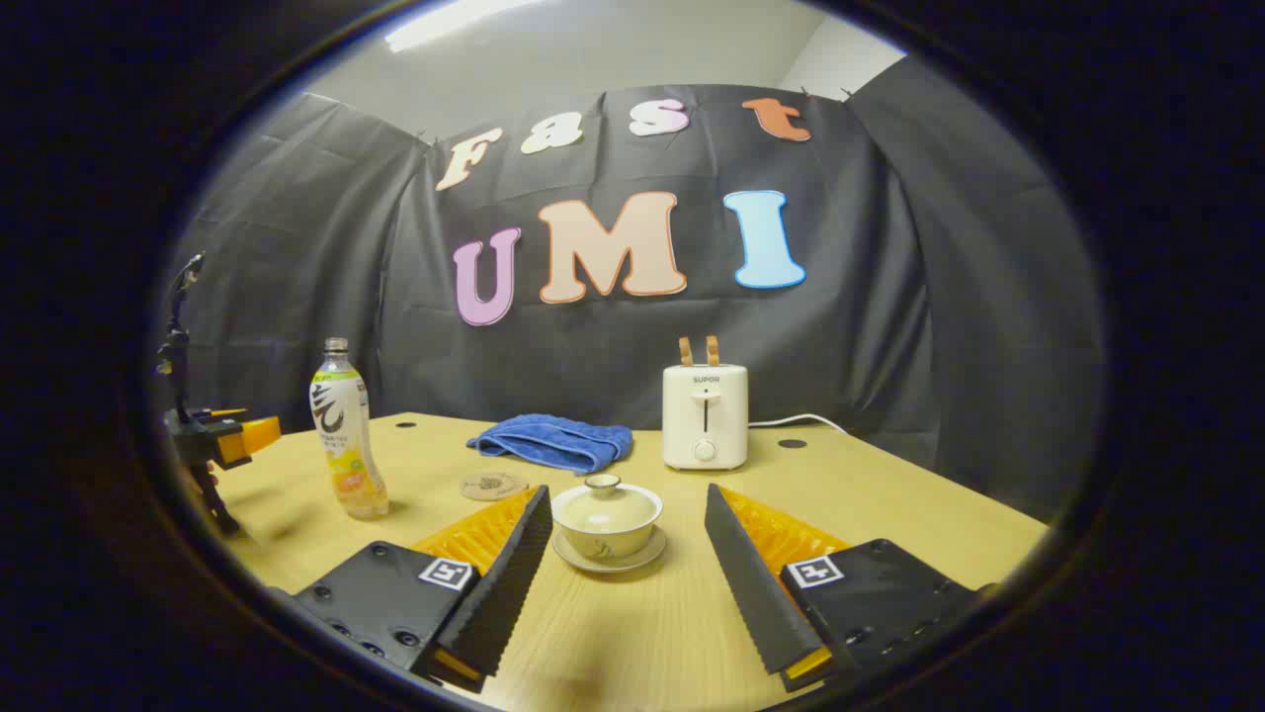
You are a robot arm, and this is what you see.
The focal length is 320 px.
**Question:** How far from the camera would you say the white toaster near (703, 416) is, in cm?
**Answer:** 46.8cm

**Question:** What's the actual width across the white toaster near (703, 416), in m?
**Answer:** 0.133m

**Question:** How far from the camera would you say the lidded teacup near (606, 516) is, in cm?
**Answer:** 21.9cm

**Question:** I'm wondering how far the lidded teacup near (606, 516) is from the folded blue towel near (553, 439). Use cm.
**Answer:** 33.2cm

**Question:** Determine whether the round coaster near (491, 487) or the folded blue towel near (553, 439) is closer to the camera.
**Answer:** the round coaster

